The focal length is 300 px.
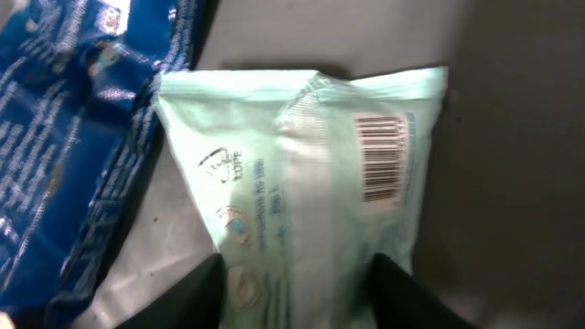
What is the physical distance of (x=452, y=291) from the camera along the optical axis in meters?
0.109

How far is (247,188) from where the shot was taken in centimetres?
8.1

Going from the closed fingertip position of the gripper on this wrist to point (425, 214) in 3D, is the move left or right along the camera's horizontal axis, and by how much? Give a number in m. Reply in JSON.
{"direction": "right", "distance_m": 0.048}

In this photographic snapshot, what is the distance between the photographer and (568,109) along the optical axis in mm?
95

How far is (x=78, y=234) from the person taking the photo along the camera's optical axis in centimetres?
9.7

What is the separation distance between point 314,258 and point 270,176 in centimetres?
2.5

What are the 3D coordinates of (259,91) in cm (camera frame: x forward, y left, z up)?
(9.0, 1.1, 2.2)

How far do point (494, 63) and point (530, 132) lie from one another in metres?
0.026

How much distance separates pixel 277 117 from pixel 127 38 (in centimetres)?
5.3

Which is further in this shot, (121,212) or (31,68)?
(121,212)

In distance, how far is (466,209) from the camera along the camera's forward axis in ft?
0.339

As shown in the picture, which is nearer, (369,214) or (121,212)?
(369,214)

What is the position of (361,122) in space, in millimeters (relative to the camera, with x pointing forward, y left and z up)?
(83, -18, 12)

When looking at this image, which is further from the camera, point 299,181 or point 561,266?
point 561,266

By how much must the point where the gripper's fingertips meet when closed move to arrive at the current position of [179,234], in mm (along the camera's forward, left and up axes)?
(24, 46, 6)

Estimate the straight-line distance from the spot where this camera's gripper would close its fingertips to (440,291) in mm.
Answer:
58

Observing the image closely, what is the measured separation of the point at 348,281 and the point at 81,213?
87 millimetres

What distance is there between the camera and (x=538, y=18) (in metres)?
0.092

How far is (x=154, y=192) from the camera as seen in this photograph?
0.383ft

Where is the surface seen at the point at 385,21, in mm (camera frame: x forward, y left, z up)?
(97, -29, 47)

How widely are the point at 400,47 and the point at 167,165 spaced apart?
0.094 meters

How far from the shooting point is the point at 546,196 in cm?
10.0

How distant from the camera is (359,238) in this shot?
3.30 inches

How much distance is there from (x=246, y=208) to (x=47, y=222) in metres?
0.064

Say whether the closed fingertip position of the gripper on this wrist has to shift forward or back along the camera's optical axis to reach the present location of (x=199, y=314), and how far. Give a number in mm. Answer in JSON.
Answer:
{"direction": "back", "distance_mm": 22}
